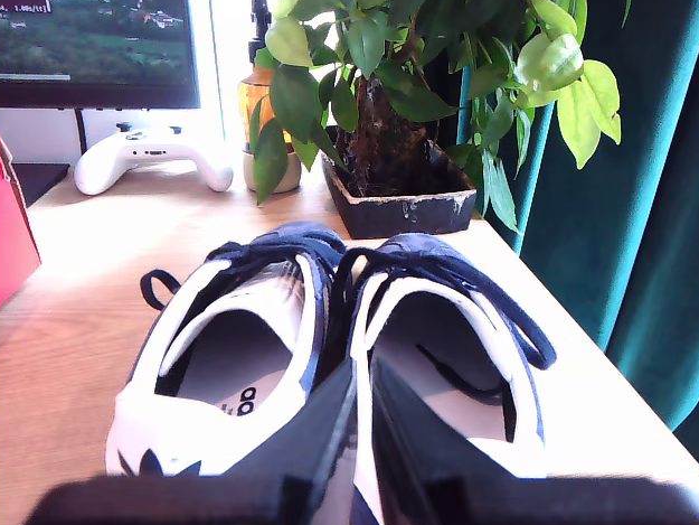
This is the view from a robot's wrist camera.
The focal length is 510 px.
Measure the straight-line distance from the spot at x=596, y=406 to the pale wooden bench located at x=93, y=286. No need to be exact. Say it as you would aloud.

fourteen inches

Where along the depth axis is the pale wooden bench located at x=93, y=286, counting from the camera? No need to be exact. Say it as you would aloud.

fifteen inches

Tell me how far into the scene the spot at x=519, y=102 sits, measured from the camera. No need to be exact. Say it as you would aloud.

sixteen inches

Which is nearer to us in this shot, the potted green plant located at x=383, y=119 or the spot at x=468, y=63?

the spot at x=468, y=63

Which one is closer to the lens, the white game controller located at x=149, y=151 or the spot at x=151, y=12, in this image?

the spot at x=151, y=12

I'd like the distance from the camera to the spot at x=37, y=315. No need to be exact. Say it as you would aloud.

fourteen inches

